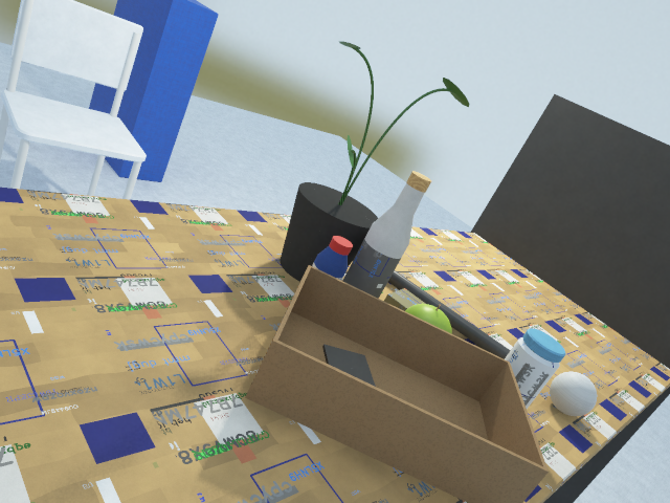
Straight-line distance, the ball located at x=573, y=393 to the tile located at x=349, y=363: 366 mm.
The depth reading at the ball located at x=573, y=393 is 770 mm.
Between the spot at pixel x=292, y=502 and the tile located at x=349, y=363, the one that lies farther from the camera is the tile located at x=349, y=363.
